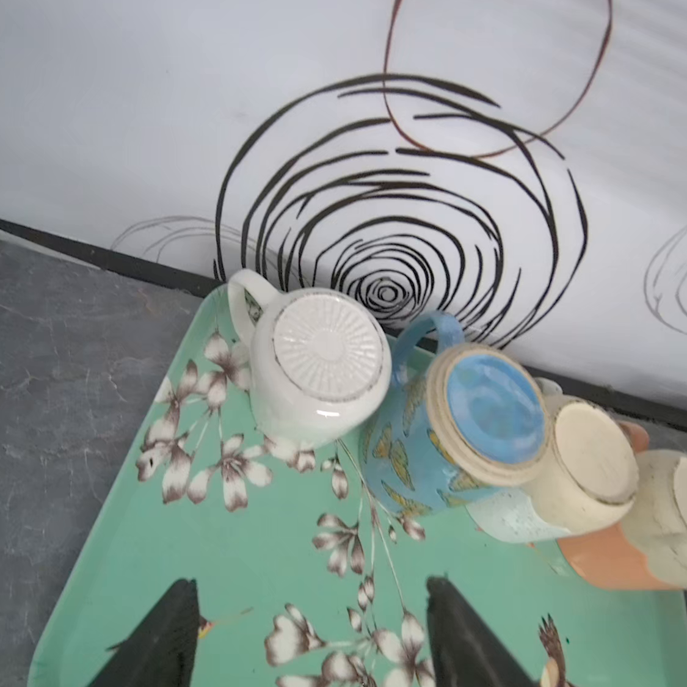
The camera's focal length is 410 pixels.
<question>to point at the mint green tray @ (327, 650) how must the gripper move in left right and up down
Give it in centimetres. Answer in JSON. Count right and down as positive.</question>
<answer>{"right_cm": 0.9, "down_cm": 18.8}</answer>
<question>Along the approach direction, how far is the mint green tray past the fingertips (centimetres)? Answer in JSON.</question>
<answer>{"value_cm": 9.5}</answer>
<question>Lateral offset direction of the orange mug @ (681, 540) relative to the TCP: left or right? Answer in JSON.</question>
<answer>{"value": "right"}</answer>
